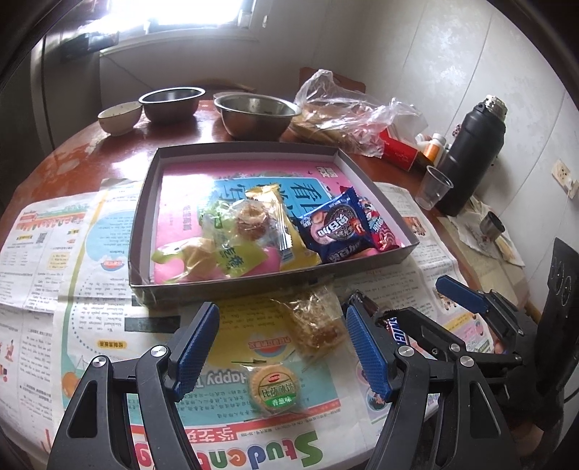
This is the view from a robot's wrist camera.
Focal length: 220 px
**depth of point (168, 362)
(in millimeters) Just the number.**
70

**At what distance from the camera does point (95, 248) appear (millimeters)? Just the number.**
181

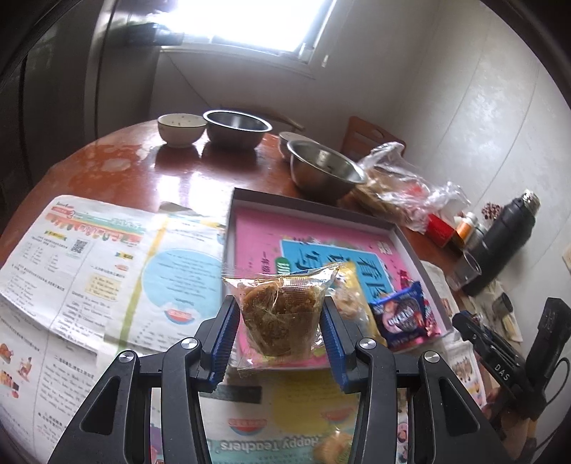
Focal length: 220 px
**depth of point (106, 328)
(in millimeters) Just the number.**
141

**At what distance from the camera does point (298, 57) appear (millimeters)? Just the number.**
941

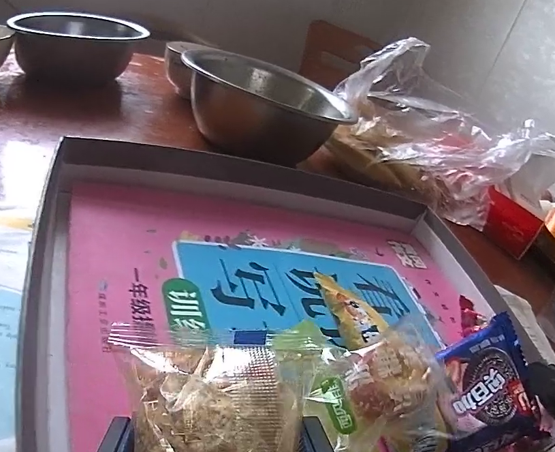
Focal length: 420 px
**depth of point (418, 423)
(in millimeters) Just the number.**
152

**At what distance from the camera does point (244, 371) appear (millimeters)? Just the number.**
115

